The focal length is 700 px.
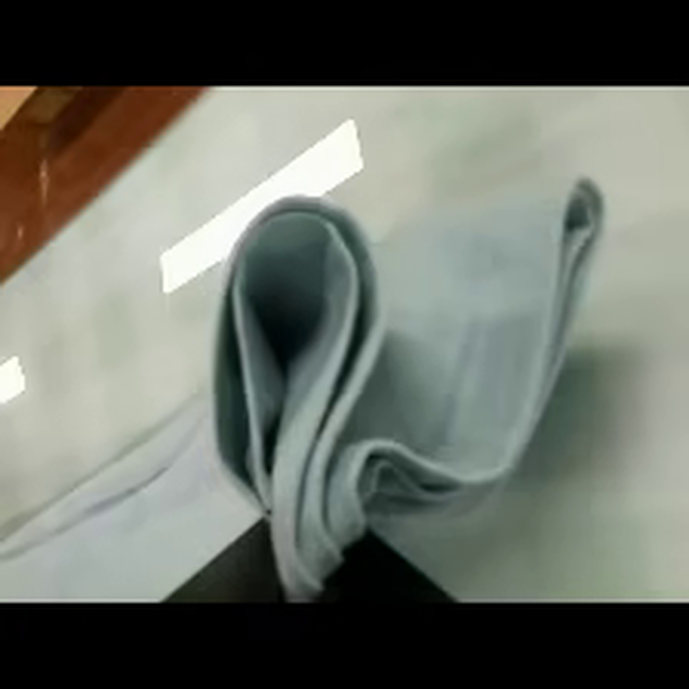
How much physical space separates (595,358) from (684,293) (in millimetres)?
29

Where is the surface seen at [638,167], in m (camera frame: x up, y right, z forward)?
(0.060, 0.094, 0.196)

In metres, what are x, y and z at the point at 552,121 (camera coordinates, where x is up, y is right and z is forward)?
(0.081, 0.078, 0.219)

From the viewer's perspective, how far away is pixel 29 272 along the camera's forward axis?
0.469m

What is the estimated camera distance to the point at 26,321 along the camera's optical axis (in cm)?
47.1

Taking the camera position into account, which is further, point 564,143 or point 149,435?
point 149,435

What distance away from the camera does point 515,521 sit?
0.728 ft

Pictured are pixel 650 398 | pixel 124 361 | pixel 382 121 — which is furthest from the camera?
pixel 124 361

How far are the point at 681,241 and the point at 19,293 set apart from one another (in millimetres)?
412

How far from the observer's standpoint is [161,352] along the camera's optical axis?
35.9 cm

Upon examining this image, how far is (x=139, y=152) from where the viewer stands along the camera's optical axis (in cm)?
37.9

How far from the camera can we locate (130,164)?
1.264 feet

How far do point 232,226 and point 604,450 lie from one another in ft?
0.624

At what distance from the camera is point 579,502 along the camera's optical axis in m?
0.208

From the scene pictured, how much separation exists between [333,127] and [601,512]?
0.178m

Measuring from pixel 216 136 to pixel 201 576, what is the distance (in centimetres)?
24.6

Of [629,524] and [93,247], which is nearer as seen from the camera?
[629,524]

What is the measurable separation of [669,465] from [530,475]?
0.040m

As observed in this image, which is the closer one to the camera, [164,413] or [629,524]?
[629,524]

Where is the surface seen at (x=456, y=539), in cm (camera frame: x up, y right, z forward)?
(-5.2, 5.2, 23.4)

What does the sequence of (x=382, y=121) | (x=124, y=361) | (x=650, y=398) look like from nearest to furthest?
(x=650, y=398)
(x=382, y=121)
(x=124, y=361)

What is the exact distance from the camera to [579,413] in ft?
0.683

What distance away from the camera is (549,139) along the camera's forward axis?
219 mm
